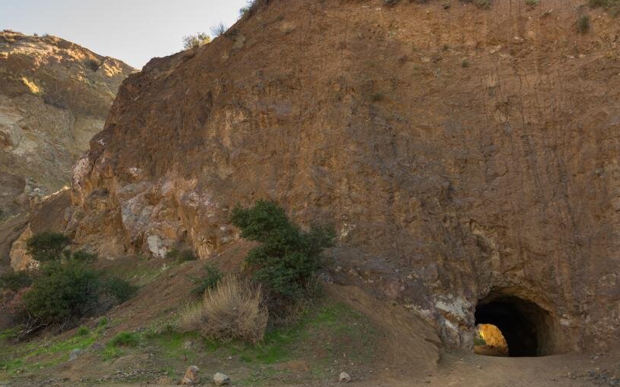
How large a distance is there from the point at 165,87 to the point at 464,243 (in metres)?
13.8

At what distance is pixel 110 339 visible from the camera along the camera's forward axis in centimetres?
1158

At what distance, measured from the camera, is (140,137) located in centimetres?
2084

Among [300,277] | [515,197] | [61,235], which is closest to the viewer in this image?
[300,277]

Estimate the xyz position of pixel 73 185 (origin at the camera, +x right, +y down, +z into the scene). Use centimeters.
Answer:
(-1023, -35, 2303)

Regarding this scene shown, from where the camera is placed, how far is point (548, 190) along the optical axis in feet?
47.4

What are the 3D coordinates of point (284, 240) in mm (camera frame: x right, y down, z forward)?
(-587, 1072, 12214)

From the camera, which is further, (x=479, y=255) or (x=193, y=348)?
(x=479, y=255)

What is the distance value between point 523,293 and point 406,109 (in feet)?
20.4

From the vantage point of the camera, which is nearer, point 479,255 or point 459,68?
point 479,255

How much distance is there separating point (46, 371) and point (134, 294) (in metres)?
4.99

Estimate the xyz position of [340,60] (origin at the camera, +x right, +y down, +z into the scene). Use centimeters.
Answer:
(100, -440, 1762)

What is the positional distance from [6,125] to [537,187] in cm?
4386

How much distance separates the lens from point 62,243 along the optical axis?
21.2 metres

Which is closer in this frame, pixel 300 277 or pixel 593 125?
pixel 300 277

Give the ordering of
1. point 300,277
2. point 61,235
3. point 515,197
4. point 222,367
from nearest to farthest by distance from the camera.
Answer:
point 222,367 → point 300,277 → point 515,197 → point 61,235

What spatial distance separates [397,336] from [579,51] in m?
10.7

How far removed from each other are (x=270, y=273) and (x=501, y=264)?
6118mm

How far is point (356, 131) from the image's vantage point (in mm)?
15771

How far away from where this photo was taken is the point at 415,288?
12.9m

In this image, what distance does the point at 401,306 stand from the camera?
12.5 meters

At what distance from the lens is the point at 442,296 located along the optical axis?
1294 centimetres

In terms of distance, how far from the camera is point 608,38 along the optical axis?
15827 mm
